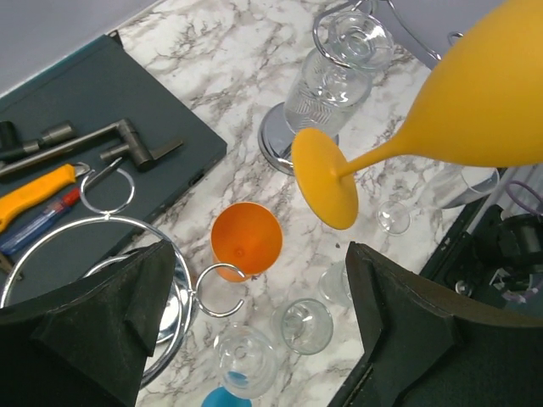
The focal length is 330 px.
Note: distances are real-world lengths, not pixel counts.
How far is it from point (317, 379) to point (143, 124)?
0.479 m

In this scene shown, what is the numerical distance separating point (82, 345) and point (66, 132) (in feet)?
1.584

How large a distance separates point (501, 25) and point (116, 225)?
475mm

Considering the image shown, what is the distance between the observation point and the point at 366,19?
0.261 m

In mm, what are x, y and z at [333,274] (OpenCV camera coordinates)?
(97, 111, 552)

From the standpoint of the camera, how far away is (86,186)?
47.1cm

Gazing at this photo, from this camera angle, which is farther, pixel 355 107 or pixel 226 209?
pixel 226 209

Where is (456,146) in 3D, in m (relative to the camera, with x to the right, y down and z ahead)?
(0.090, -0.030, 0.164)

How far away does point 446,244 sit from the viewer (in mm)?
601

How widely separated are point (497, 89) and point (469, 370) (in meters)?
0.125

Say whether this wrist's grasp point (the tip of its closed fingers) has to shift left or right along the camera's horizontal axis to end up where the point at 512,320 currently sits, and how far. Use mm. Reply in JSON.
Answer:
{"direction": "right", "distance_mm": 52}

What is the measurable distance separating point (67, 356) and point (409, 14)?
83.7cm

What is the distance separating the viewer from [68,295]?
0.085 m

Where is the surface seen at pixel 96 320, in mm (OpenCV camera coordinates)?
(-46, 29, 85)

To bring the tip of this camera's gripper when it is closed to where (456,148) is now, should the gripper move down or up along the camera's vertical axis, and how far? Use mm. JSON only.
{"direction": "up", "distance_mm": 48}

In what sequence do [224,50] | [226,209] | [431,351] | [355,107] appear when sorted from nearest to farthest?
1. [431,351]
2. [355,107]
3. [226,209]
4. [224,50]

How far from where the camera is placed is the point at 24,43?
51.9 cm

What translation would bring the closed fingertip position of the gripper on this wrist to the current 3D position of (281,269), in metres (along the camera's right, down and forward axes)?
(0.018, 0.081, 0.391)

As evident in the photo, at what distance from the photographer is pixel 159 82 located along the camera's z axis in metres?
0.550

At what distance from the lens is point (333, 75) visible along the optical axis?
0.273 m

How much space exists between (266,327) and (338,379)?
136mm

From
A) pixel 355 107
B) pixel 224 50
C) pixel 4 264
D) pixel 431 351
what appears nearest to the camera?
pixel 431 351

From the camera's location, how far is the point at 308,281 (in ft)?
1.780

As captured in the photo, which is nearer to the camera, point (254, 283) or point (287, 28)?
point (254, 283)

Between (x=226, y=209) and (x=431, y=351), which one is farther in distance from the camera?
(x=226, y=209)

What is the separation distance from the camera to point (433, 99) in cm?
16.4

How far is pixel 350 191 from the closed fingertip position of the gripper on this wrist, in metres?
0.113
